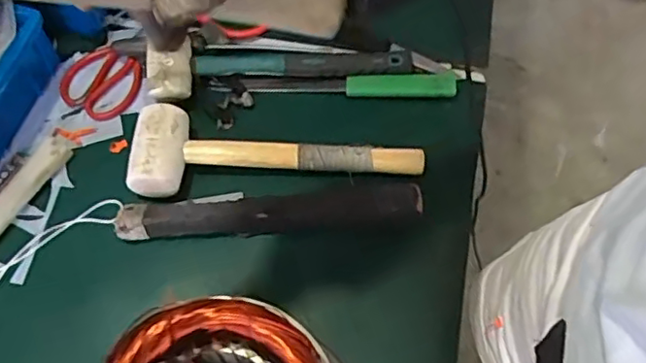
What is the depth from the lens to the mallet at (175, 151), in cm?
60.3
